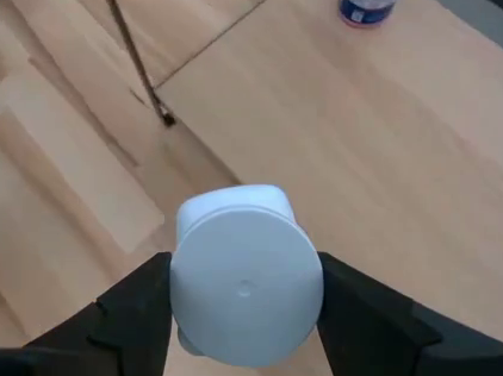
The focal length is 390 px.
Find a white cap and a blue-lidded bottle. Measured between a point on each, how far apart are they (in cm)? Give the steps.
White cap: pixel (244, 265), depth ≈ 9.3 cm
Blue-lidded bottle: pixel (361, 7), depth ≈ 26.1 cm
Difference in the image plane ≈ 17.5 cm
Depth difference = 26.1 - 9.3 = 16.8 cm
Total distance = sqrt(difference in the image plane^2 + depth difference^2) = sqrt(17.5^2 + 16.8^2) = 24.3 cm
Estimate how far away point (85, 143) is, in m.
0.328
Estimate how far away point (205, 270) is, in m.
0.094
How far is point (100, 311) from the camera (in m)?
0.071
